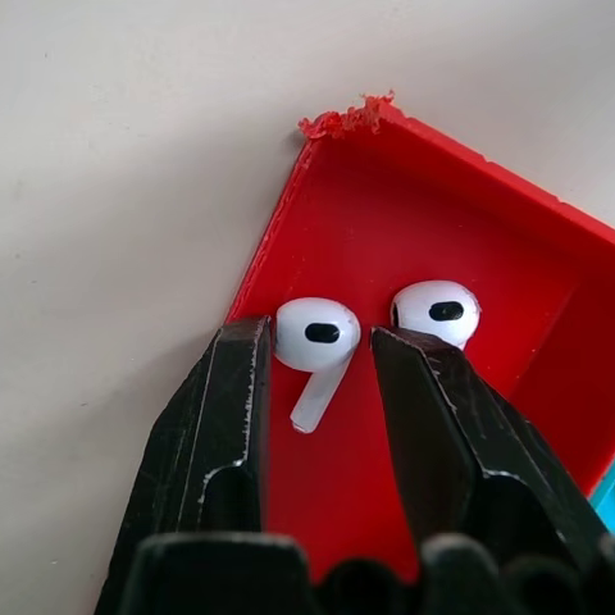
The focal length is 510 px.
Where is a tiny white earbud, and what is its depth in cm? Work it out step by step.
Position in the image: (440, 308)
Edge pixels: (396, 294), (478, 322)
Size in the image = √((478 − 396)² + (322 − 294)²) = 87 px
Physical size ≈ 1.7 cm
Depth = focal length × physical size / size in the image = 510 × 1.7 / 87 = 10.0 cm
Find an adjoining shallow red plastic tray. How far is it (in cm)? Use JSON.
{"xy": [388, 205], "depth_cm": 10.3}
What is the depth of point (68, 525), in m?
0.113
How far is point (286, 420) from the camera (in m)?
0.114
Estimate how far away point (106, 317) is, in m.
0.103
